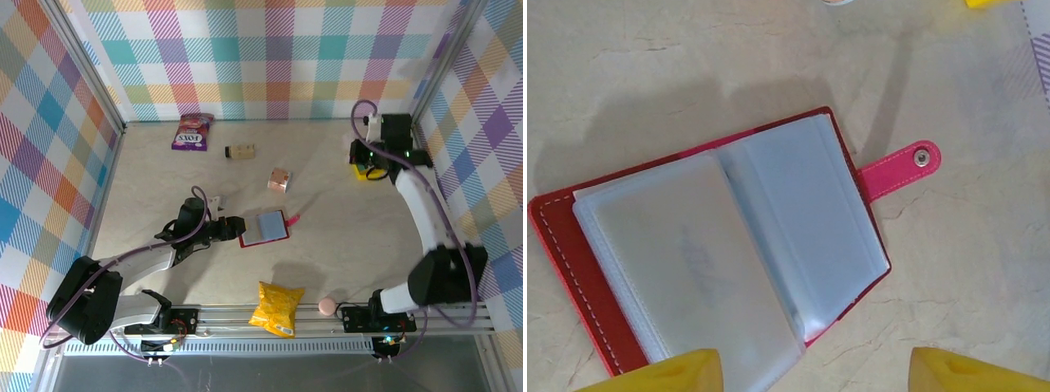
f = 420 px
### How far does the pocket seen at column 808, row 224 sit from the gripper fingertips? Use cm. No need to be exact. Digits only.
11

